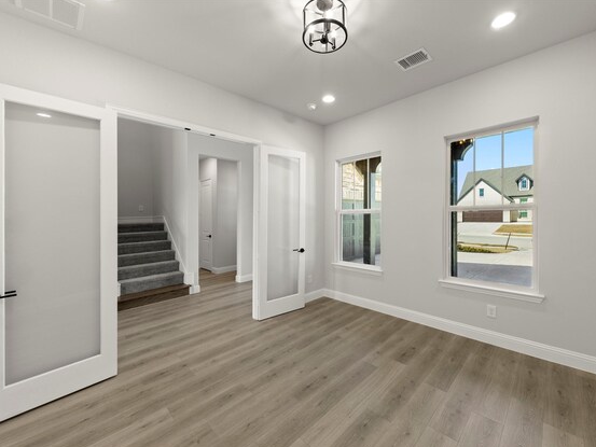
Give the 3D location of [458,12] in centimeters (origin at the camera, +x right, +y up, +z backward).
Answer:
(123, 161, -202)

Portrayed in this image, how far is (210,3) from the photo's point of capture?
80.3 inches

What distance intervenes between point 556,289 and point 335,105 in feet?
10.6

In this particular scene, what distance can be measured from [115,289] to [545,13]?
413 cm

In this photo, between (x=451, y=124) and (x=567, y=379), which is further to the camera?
(x=451, y=124)

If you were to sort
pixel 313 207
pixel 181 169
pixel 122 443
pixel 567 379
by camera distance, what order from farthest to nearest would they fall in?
pixel 181 169 > pixel 313 207 > pixel 567 379 > pixel 122 443

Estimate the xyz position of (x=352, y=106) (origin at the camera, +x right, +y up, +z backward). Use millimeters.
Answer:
(779, 1642, -3768)

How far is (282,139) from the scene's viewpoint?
3.99 metres

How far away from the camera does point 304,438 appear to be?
167 cm

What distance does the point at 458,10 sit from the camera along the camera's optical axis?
78.6 inches

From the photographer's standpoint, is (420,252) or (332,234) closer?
(420,252)

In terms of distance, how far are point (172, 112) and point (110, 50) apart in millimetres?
677

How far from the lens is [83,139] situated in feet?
7.65

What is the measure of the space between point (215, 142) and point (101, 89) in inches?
122

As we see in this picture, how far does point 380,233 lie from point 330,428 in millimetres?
2582

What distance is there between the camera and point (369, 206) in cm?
416

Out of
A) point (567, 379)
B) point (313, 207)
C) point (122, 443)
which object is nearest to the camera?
point (122, 443)

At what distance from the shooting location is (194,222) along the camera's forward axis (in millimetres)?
5178

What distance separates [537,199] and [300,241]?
282 cm

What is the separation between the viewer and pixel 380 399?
2.02 meters

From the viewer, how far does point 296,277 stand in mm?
4143

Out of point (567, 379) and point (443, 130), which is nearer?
point (567, 379)

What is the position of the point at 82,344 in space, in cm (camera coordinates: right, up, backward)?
(-176, -99, -231)
